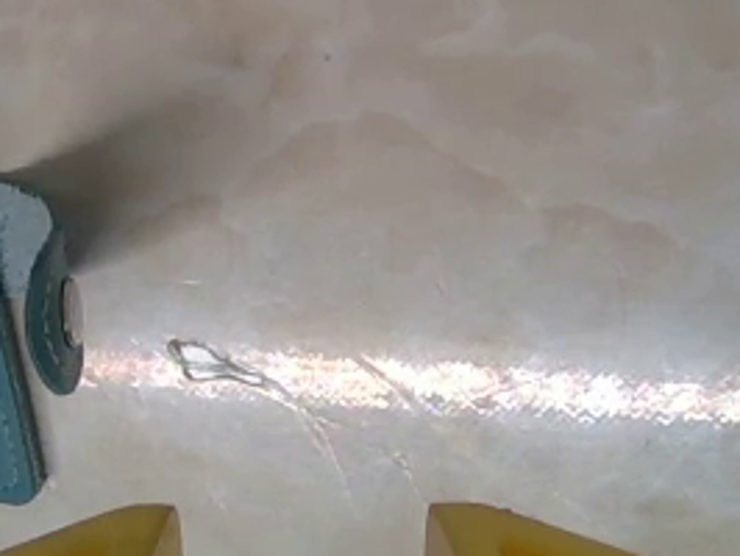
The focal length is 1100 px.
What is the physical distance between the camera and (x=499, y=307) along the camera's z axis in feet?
0.57

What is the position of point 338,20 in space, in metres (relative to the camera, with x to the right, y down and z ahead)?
(-0.005, -0.039, 0.161)

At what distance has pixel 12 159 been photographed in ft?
0.61

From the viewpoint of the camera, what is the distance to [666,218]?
0.16 m

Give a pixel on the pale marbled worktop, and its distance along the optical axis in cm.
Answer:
(660, 20), 15.0 cm

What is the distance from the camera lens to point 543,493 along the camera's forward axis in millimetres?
184

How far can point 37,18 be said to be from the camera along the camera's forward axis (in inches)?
6.84

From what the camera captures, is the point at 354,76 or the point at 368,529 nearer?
the point at 354,76

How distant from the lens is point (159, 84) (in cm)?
17.3

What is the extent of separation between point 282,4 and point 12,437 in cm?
9.7

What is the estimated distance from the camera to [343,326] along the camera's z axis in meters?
0.18

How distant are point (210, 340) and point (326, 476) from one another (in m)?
0.03

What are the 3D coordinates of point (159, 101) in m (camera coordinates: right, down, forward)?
(-0.034, -0.029, 0.174)

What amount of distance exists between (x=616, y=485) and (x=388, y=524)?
39mm

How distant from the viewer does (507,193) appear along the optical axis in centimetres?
16.5

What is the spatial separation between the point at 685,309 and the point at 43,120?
0.11m

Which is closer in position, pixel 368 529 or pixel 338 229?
pixel 338 229
